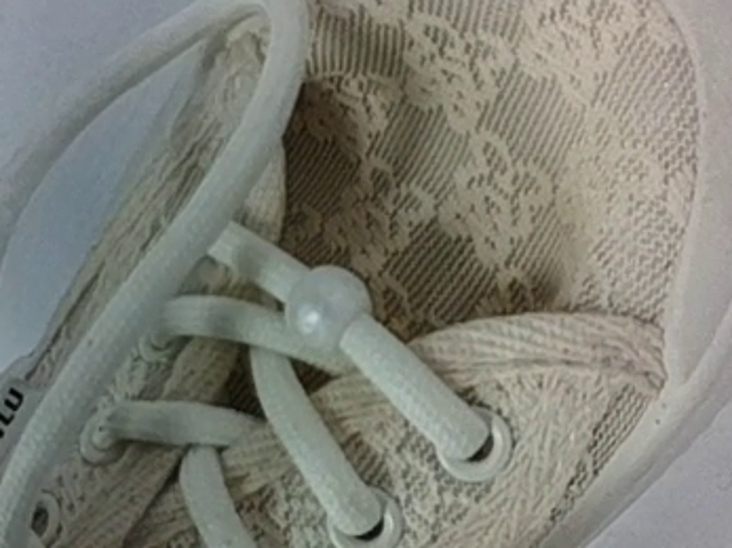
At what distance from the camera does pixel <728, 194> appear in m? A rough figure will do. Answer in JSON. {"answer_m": 0.07}
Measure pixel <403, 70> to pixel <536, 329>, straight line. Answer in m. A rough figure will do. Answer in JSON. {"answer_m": 0.04}
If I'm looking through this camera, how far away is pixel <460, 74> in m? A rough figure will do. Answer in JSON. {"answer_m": 0.09}
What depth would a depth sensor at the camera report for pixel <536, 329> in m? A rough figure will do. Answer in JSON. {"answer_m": 0.08}
